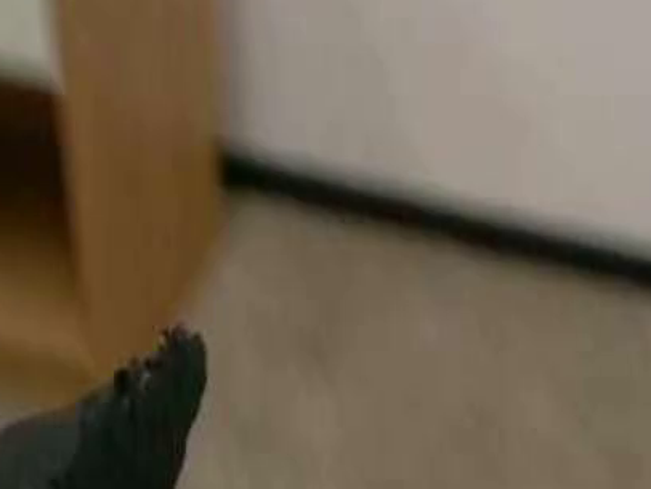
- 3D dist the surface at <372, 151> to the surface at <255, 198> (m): 0.169
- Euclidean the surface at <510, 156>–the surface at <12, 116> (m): 0.610
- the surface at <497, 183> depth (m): 0.999
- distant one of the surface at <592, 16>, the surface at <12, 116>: surface at <12, 116>
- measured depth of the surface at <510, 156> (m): 0.981
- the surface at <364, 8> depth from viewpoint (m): 0.962
